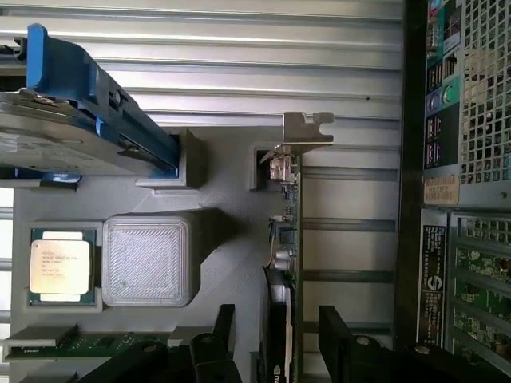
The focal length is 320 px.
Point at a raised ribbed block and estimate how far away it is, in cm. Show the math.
Pixel: (147, 260)
Endpoints: (160, 212), (160, 306)
Span in the image = 306 - 212 = 94 px
Actual span ~ 2.9 cm
Depth = focal length * actual span / span in the image = 320 * 2.9 / 94 = 9.9 cm
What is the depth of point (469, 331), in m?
0.206
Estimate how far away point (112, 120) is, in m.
0.110
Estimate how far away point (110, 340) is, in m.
0.222
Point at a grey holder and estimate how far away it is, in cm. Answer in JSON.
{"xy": [228, 203], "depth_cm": 23.7}
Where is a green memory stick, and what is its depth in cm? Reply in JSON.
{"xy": [76, 345], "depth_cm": 21.5}
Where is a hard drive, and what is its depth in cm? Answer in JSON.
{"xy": [64, 140], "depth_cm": 12.3}
